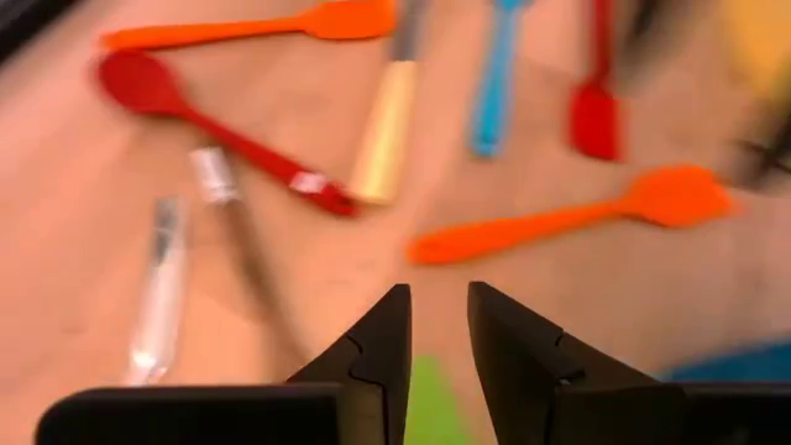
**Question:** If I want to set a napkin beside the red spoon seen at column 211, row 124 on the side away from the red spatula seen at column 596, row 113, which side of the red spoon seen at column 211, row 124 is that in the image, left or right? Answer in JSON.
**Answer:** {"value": "left"}

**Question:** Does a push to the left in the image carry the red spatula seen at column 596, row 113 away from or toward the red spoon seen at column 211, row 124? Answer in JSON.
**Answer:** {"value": "toward"}

